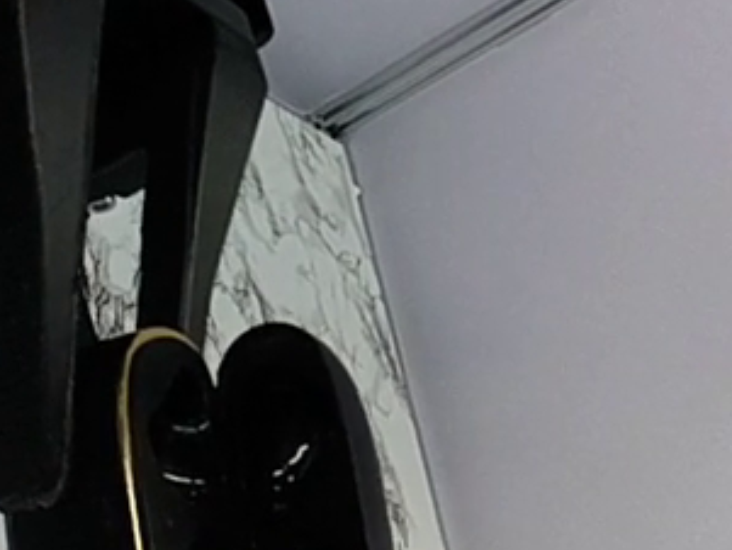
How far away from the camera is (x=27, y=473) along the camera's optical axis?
0.101 m

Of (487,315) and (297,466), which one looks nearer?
(297,466)

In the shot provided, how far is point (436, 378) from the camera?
2.684 ft

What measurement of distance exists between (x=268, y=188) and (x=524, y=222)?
0.253m

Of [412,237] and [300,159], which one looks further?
[412,237]

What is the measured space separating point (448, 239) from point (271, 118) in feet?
0.713

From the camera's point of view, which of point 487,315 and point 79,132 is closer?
point 79,132

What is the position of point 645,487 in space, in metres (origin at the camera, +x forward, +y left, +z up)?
(0.682, -0.240, -0.186)

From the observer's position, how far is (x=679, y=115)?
0.744 m

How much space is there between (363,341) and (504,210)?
0.196m

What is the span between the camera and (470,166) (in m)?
0.859

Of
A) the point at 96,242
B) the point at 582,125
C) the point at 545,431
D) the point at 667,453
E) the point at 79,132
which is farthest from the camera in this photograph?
the point at 582,125

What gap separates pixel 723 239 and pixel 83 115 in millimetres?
687

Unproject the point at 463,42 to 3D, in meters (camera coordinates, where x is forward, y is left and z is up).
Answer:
(0.887, -0.108, 0.251)

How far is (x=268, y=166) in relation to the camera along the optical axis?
0.749 metres

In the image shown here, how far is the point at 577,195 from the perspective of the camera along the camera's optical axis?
0.785 metres

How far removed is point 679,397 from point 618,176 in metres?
0.216

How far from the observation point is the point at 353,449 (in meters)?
0.108

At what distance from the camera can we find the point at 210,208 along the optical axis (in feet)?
0.445

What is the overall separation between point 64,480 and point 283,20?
0.761 meters

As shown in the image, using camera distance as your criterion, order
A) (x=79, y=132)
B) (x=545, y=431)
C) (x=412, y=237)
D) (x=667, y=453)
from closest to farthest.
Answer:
1. (x=79, y=132)
2. (x=667, y=453)
3. (x=545, y=431)
4. (x=412, y=237)

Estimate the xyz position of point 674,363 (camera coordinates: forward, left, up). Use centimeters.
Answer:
(69.5, -26.7, -8.1)

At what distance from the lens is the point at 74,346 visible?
4.22 inches
